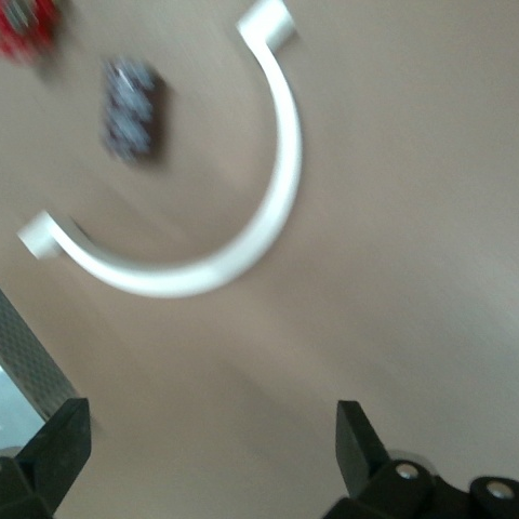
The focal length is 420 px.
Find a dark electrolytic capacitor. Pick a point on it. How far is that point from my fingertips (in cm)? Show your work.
Where the fingertips would meet: at (212, 422), depth ~ 16.4 cm
Dark electrolytic capacitor: at (133, 85), depth ~ 21.9 cm
Forward = object depth - fingertip depth = 21.9 - 16.4 = 5.5 cm
Right of the fingertips ~ -4.5 cm
Down from the fingertips ~ -15.6 cm
Total distance = sqrt(forward**2 + right**2 + down**2) = sqrt(5.5**2 + (-4.5)**2 + (-15.6)**2) = 17.1 cm
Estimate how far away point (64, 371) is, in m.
0.297
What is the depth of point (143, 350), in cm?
28.4
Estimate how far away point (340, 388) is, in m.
0.269
